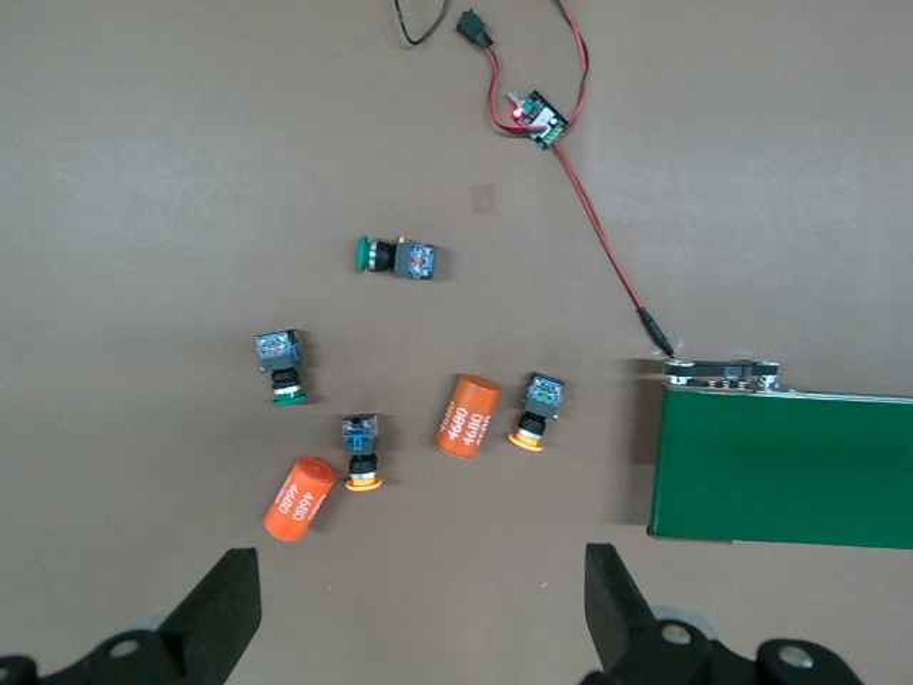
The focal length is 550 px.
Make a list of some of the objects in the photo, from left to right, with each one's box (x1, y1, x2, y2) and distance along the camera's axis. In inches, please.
- orange cylinder: [264, 457, 337, 542], 22.9 in
- orange cylinder: [437, 375, 501, 460], 22.2 in
- small green circuit board: [509, 91, 568, 150], 21.5 in
- green box: [649, 385, 913, 549], 21.0 in

